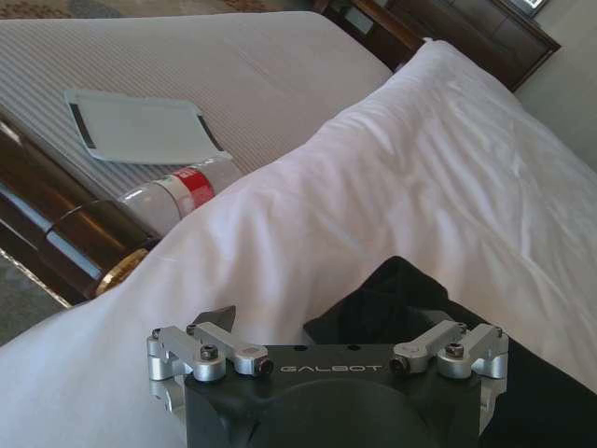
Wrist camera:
Question: Give the 3D distance separating the white card @ (x=140, y=125) and point (x=426, y=96). Report lengths in mm. Just the number.
Answer: 588

Question: Which sits closer to the camera, the white card @ (x=140, y=125) or the striped bench @ (x=234, y=65), in this frame?
Answer: white card

Question: Point (x=540, y=163) to the striped bench @ (x=234, y=65), how far (mm)? Just the number.
Answer: 765

Question: From the camera, how far is point (x=59, y=169) (mm)? Just the number.
Answer: 262

Question: Point (x=426, y=96) or point (x=433, y=262): which one is nearer the camera?
Answer: point (x=433, y=262)

Question: Measure how far point (x=90, y=156) and point (x=476, y=102) are from each other. Report lengths in mm. Just the number.
Answer: 945

